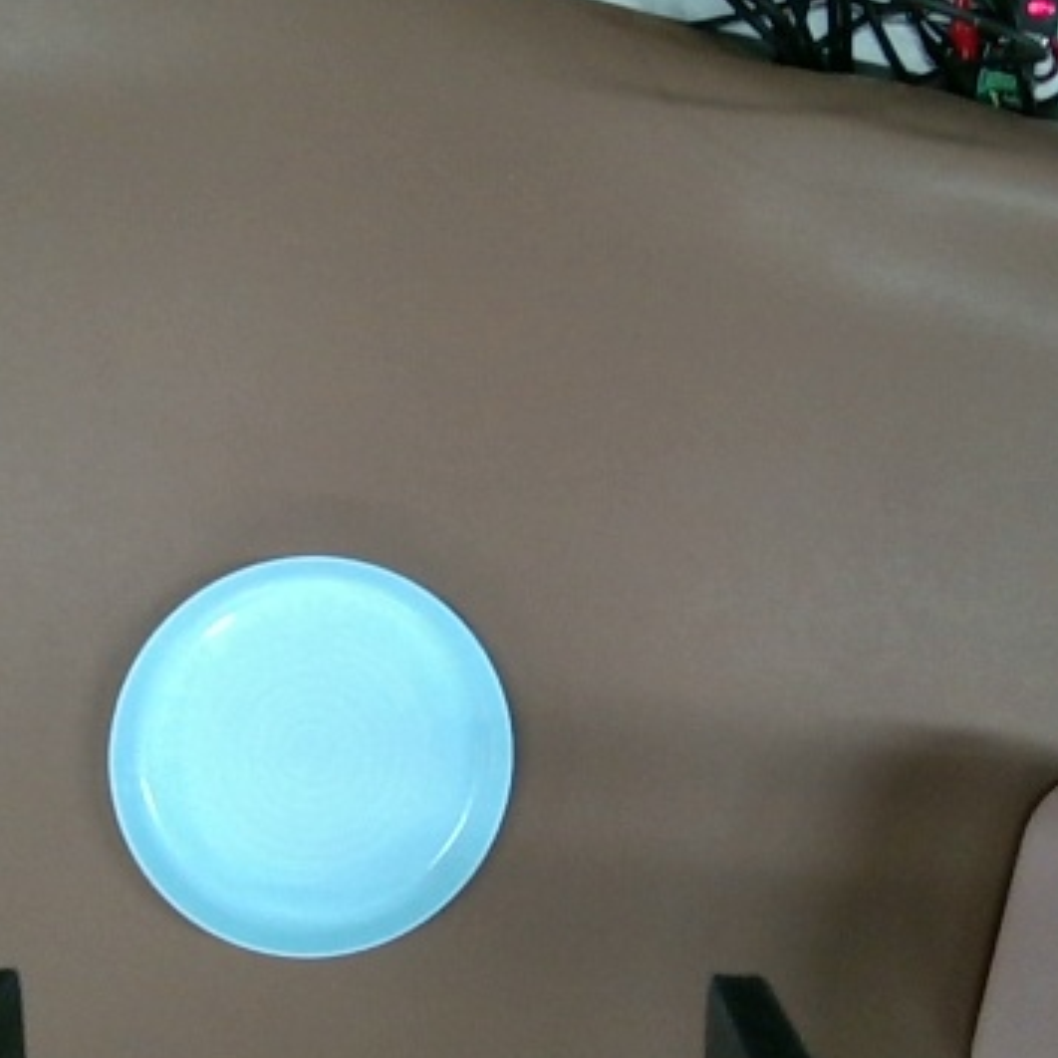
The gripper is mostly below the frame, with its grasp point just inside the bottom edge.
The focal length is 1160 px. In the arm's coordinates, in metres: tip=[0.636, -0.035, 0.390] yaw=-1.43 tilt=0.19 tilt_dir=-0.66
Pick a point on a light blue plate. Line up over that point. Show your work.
Light blue plate: at (312, 736)
Going straight down, the gripper lands at: (305, 773)
Error right in the picture ~ 0.004 m
Error up in the picture ~ 0.018 m
Picture right, in the arm's axes = (cos(yaw), sin(yaw)) = (cos(-1.43), sin(-1.43)) = (0.140, -0.990)
Picture up, in the arm's axes = (-sin(yaw), cos(yaw)) = (0.990, 0.140)
Move = error right * picture right + error up * picture up = 0.004 * (0.140, -0.990) + 0.018 * (0.990, 0.140) = (0.018, -0.001) m
New position = tip + move = (0.636, -0.035) + (0.018, -0.001) = (0.654, -0.036) m
Distance to move = sqrt(0.018**2 + (-0.001)**2) = 0.018 m
Lined up before moving (within 0.02 m)? 0.018 < 0.02, so yes
